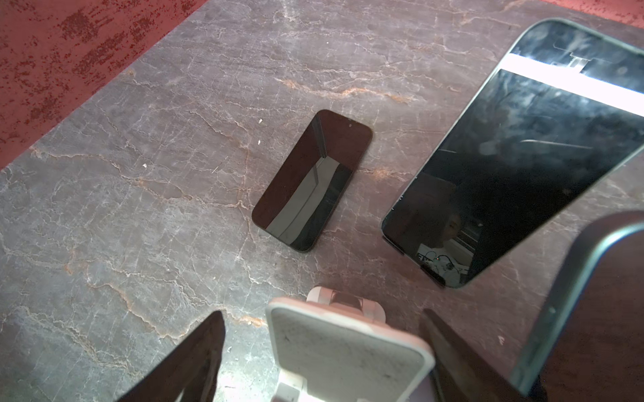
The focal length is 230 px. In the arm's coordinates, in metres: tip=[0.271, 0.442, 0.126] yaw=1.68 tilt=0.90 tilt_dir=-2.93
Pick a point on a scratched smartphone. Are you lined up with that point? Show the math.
Scratched smartphone: pixel (516, 166)
Where the gripper would land if lowered vertically: (315, 324)
Error right in the image ≈ 0.112 m
Error up in the image ≈ 0.072 m
Image right, in the arm's axes = (cos(yaw), sin(yaw)) = (cos(1.68), sin(1.68)) = (-0.109, 0.994)
Image up, in the arm's axes = (-sin(yaw), cos(yaw)) = (-0.994, -0.109)
Move = error right * image right + error up * image up = 0.112 * (-0.109, 0.994) + 0.072 * (-0.994, -0.109) = (-0.084, 0.103) m
Goal = tip + move = (0.271, 0.442) + (-0.084, 0.103) = (0.187, 0.545) m
Distance to move = sqrt((-0.084)^2 + 0.103^2) = 0.133 m
Lined up (within 0.02 m)? 0.133 >= 0.02, so no
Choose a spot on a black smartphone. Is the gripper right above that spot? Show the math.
Black smartphone: pixel (312, 180)
Where the gripper would land if lowered vertically: (315, 324)
Error right in the image ≈ -0.016 m
Error up in the image ≈ 0.117 m
Image right, in the arm's axes = (cos(yaw), sin(yaw)) = (cos(1.68), sin(1.68)) = (-0.109, 0.994)
Image up, in the arm's axes = (-sin(yaw), cos(yaw)) = (-0.994, -0.109)
Move = error right * image right + error up * image up = -0.016 * (-0.109, 0.994) + 0.117 * (-0.994, -0.109) = (-0.115, -0.029) m
Goal = tip + move = (0.271, 0.442) + (-0.115, -0.029) = (0.156, 0.413) m
Distance to move = sqrt((-0.115)^2 + (-0.029)^2) = 0.119 m
Lined up (within 0.02 m)? 0.119 >= 0.02, so no
